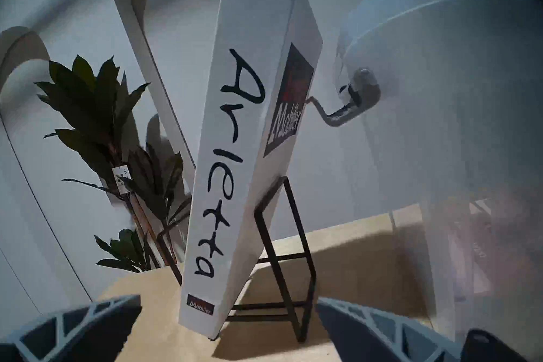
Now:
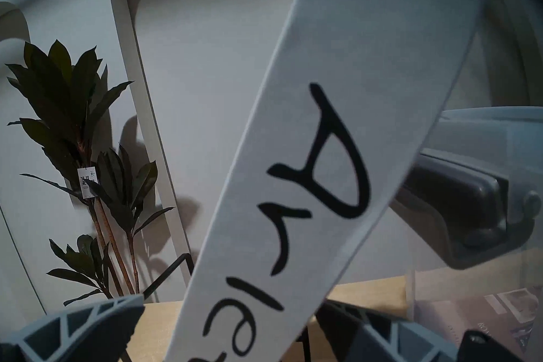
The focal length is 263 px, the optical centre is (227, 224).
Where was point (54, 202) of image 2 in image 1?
[94, 202]
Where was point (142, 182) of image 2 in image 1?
[170, 173]
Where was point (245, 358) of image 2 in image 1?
[231, 199]
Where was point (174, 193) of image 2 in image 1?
hidden
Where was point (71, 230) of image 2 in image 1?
[112, 226]
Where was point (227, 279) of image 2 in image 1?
[214, 151]
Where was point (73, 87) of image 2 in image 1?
[98, 96]
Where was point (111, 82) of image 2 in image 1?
[130, 87]
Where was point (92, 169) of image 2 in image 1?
[125, 167]
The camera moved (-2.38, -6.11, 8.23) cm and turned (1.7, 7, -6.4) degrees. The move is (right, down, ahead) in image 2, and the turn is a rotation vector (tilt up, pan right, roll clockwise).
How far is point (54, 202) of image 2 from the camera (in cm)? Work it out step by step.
In image 1: (94, 202)
Lens distortion: too large to triangulate
Depth ≈ 152.2 cm
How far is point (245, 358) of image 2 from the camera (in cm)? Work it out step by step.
In image 1: (231, 199)
Lens distortion: small
Corrected for the turn = (231, 199) rotated by (-1.7, -7, 6.4) degrees = (201, 206)
Shift in y = 206 − 358 = -152 px
Pixels from centre = 206 − 224 = -18 px
Depth = (focal length × move down − pixels from centre × move ahead) ÷ shift = (263 × (-6.11) − (-18) × 8.23) ÷ (-152) = (-1606.93 − (-148.14)) ÷ (-152) = -1458.79 ÷ (-152) = 9.6 cm
